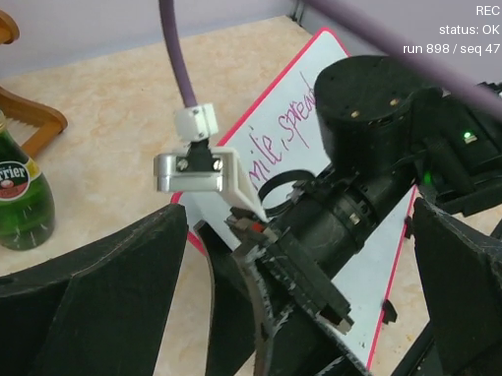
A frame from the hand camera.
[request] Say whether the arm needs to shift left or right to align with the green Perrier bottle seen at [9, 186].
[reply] left
